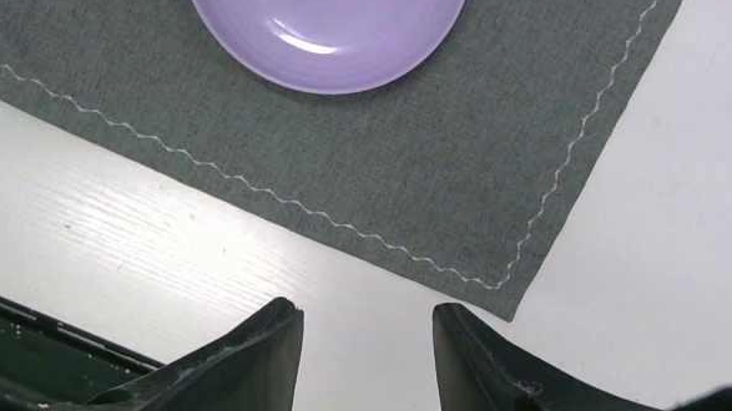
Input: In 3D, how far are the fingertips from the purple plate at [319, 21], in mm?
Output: approx 274 mm
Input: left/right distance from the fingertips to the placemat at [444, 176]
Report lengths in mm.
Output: Roughly 56 mm right.
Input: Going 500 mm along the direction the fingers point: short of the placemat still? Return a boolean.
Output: False
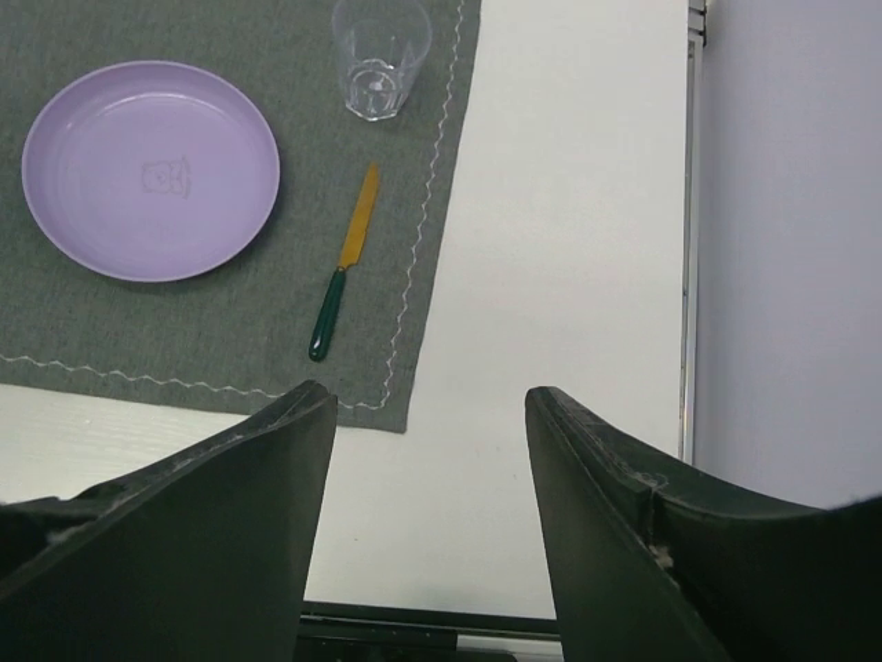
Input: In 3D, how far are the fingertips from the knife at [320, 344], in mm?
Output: approx 330 mm
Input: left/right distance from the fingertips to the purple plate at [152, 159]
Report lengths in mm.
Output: Roughly 247 mm left.
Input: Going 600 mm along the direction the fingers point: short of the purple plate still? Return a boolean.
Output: False
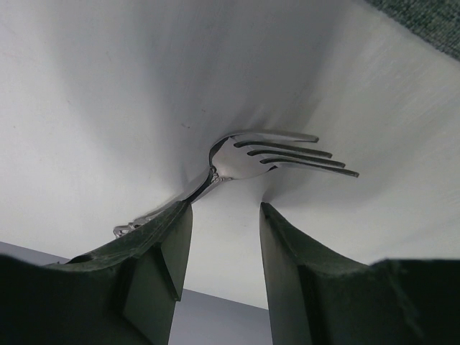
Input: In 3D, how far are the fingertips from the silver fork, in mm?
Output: approx 41 mm
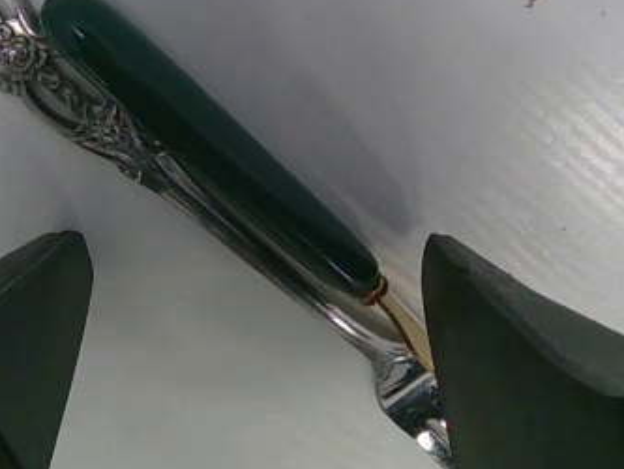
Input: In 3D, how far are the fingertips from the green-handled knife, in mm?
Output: approx 49 mm
